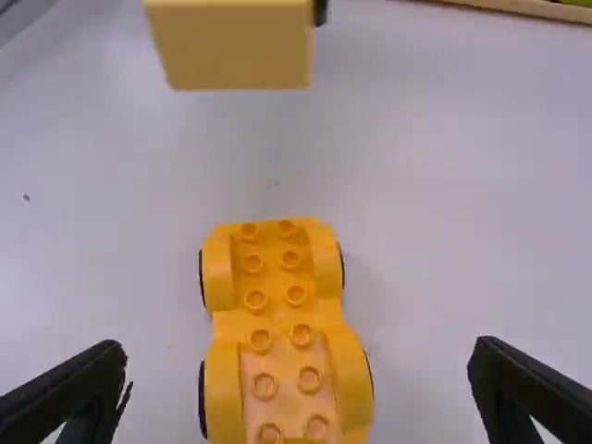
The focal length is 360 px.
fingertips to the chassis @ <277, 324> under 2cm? No.
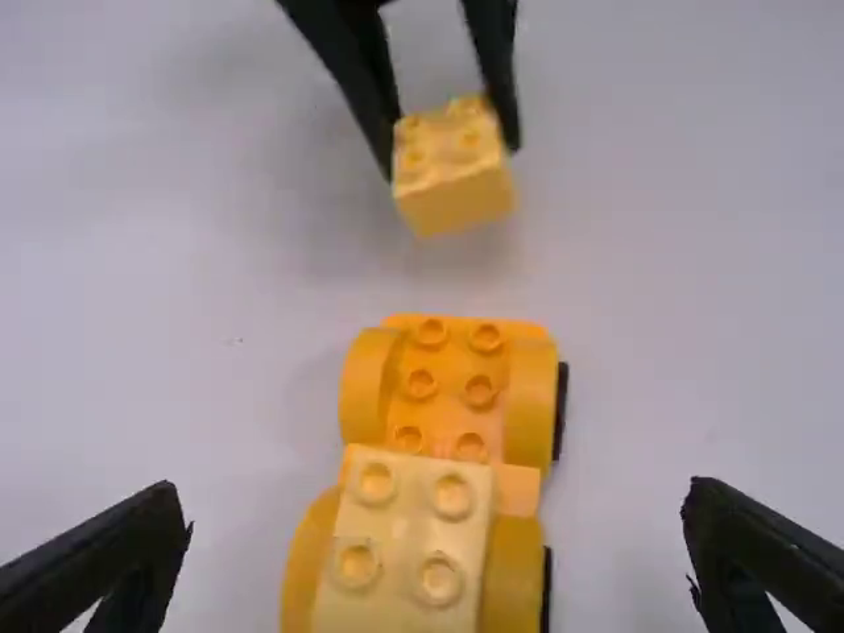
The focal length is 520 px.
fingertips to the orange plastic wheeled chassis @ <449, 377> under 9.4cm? Yes.
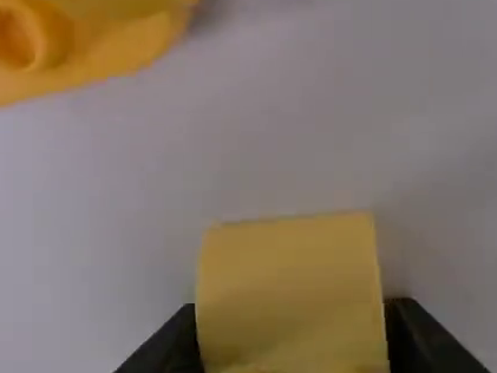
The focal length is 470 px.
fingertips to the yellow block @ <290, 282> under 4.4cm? Yes.
